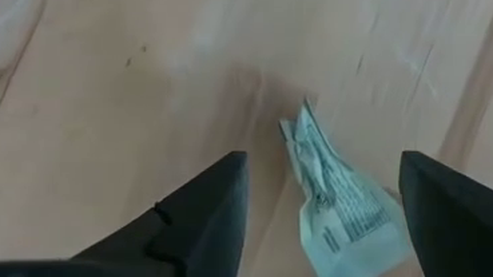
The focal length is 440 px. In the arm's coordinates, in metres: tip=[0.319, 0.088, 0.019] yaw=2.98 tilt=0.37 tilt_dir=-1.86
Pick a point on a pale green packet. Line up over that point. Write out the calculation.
Pale green packet: pixel (356, 245)
Where the gripper would land: (323, 161)
Error right in the picture ≈ 0.011 m
Error up in the picture ≈ -0.027 m
Picture right, in the arm's axes = (cos(yaw), sin(yaw)) = (cos(2.98), sin(2.98)) = (-0.987, 0.161)
Picture up, in the arm's axes = (-sin(yaw), cos(yaw)) = (-0.161, -0.987)
Move = error right * picture right + error up * picture up = 0.011 * (-0.987, 0.161) + (-0.027) * (-0.161, -0.987) = (-0.007, 0.028) m
New position = tip + move = (0.319, 0.088) + (-0.007, 0.028) = (0.312, 0.116) m
Length of the move = sqrt((-0.007)^2 + 0.028^2) = 0.029 m
Lined up already (within 0.02 m)? 0.029 >= 0.02, so no
